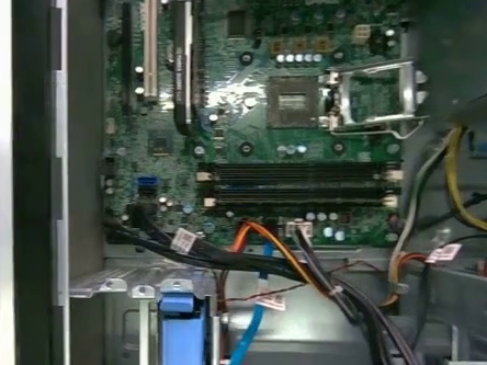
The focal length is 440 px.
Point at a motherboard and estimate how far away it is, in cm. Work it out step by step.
Position in the image: (258, 79)
Endpoints: (105, 105), (414, 105)
Size in the image = 414 - 105 = 309 px
Physical size ~ 24.5 cm
Distance from the camera = focal length * physical size / size in the image = 440 * 24.5 / 309 = 34.9 cm
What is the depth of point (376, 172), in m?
0.347
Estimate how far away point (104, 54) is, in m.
0.371
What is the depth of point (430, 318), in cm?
29.5
